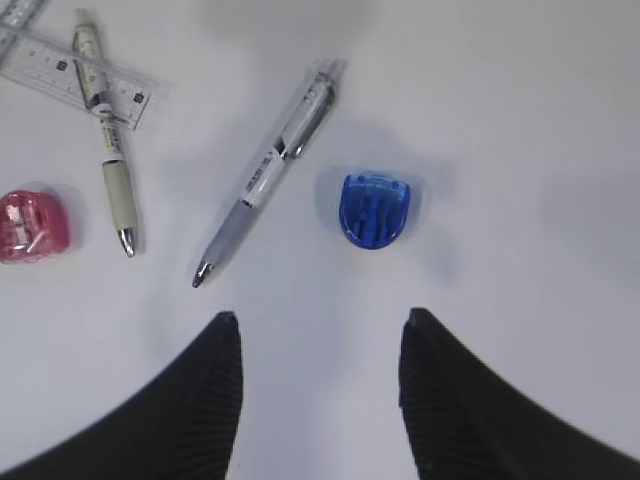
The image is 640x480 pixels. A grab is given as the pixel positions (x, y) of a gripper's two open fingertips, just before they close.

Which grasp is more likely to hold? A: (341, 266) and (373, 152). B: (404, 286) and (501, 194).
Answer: A

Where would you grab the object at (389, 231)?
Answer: [[320, 205], [425, 223]]

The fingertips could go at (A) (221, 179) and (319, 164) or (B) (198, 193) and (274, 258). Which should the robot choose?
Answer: B

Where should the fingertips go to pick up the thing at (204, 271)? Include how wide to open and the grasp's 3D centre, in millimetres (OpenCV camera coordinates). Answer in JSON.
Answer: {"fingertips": [[239, 166], [288, 197]], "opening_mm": 34, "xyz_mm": [-33, -22, 278]}

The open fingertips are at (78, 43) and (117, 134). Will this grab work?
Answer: No

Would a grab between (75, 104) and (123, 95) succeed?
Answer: Yes

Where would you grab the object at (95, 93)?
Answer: [[86, 164], [142, 146]]

